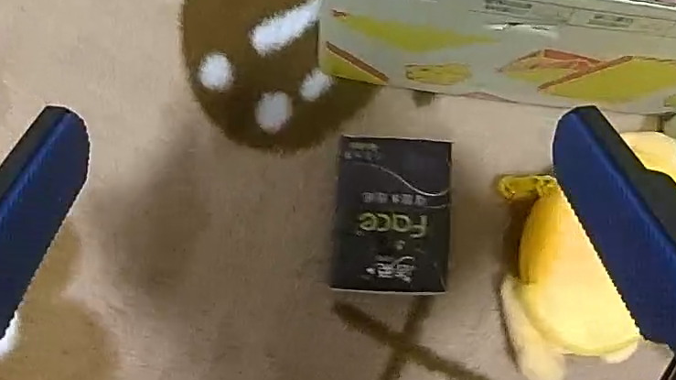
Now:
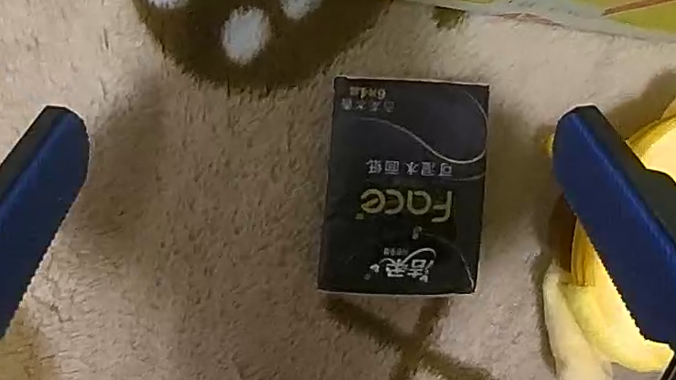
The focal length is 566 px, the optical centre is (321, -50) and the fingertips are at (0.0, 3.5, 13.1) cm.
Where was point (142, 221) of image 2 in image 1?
[194, 245]
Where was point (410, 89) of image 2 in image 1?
[394, 144]
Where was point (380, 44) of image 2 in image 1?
[372, 116]
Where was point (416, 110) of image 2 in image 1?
[399, 158]
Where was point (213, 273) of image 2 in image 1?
[248, 284]
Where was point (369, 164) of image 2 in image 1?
[364, 195]
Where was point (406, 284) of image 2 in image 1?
[394, 283]
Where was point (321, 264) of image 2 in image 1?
[329, 273]
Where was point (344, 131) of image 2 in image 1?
[346, 173]
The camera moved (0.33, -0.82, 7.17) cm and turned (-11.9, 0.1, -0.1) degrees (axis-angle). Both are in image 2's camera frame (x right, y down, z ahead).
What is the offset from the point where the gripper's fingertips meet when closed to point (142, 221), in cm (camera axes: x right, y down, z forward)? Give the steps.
Match in image 1: (194, 245)
Lens distortion: too large to triangulate
Depth by eye ≈ 15.8 cm
Right of the camera ≈ -5.7 cm
Down from the camera ≈ 8.6 cm
Offset = (right, down, depth) - fingertips = (-5.7, 8.6, 15.8) - (0.0, 3.5, 13.1) = (-5.7, 5.1, 2.7) cm
Between the fingers? no
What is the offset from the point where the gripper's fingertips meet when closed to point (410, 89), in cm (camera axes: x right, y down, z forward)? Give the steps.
Match in image 1: (394, 144)
Lens distortion: too large to triangulate
Depth by eye ≈ 15.8 cm
Right of the camera ≈ 2.6 cm
Down from the camera ≈ 4.0 cm
Offset = (right, down, depth) - fingertips = (2.6, 4.0, 15.8) - (0.0, 3.5, 13.1) = (2.6, 0.5, 2.7) cm
Between the fingers? no
